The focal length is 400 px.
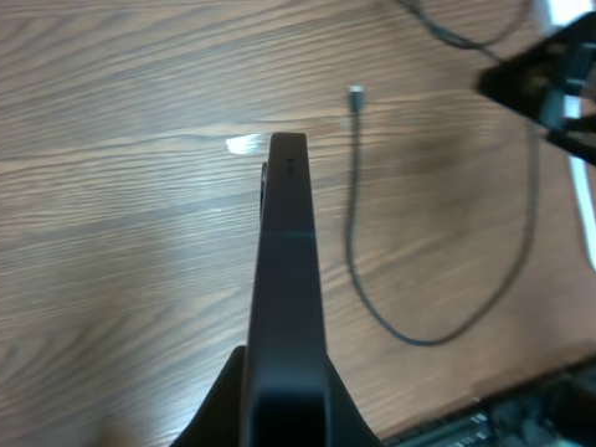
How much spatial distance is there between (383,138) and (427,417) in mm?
322

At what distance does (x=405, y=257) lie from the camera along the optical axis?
0.468 meters

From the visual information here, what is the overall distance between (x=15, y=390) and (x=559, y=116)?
0.462 metres

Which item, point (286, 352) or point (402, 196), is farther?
point (402, 196)

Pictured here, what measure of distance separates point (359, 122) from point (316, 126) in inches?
2.04

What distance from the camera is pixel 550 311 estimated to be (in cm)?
53.9

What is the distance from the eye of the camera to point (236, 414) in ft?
0.199

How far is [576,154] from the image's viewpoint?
0.346 m

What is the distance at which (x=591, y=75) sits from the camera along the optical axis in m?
0.251

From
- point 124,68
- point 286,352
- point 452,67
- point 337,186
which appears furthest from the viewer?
point 452,67

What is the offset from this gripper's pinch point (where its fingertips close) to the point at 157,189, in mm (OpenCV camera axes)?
(-125, -67, 282)

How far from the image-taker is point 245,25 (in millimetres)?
410

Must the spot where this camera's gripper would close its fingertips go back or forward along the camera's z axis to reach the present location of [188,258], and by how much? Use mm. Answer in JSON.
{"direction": "forward", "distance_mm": 290}

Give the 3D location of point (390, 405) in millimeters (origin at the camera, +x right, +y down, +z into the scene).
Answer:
(102, 202, 457)

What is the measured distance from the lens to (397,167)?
0.467 m

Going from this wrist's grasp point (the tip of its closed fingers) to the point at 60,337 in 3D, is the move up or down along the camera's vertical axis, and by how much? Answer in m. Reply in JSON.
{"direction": "down", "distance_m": 0.069}

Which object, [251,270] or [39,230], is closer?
[39,230]

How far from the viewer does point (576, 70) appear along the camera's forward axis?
0.246 m

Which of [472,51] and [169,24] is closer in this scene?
[169,24]

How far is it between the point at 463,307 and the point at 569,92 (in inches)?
11.88

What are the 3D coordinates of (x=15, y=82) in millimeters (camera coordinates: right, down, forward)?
(-251, -126, 336)

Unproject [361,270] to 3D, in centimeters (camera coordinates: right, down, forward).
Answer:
(6.9, 5.1, 44.9)

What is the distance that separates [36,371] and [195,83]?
1.000 feet

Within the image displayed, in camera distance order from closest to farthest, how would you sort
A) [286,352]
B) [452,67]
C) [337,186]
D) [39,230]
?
[286,352] < [39,230] < [337,186] < [452,67]

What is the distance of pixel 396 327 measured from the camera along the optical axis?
0.462 m

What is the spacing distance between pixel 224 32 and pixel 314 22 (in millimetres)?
101

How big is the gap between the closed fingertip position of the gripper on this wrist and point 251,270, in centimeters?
31.5
